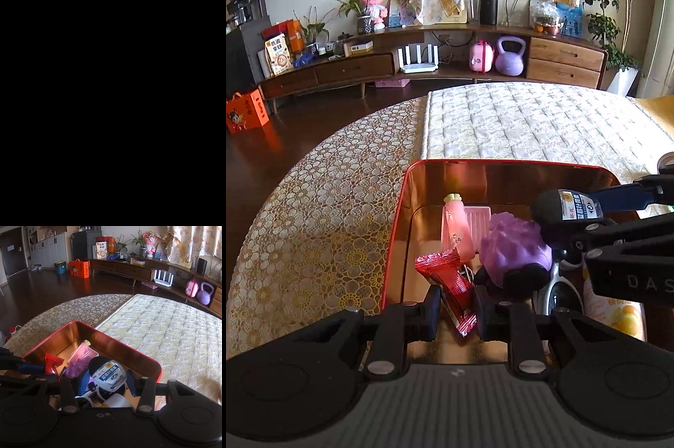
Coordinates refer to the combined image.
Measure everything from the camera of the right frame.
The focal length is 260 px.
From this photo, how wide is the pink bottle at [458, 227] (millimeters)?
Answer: 16 mm
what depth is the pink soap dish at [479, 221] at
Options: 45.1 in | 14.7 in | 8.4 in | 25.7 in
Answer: 8.4 in
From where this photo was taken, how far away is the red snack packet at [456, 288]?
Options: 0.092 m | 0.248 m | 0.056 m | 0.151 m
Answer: 0.151 m
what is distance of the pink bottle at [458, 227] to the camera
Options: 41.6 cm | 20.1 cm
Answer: 20.1 cm
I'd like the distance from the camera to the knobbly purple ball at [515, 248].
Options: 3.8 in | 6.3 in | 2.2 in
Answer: 6.3 in
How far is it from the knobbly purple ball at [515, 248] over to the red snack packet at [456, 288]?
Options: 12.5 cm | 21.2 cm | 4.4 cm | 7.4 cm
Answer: 4.4 cm
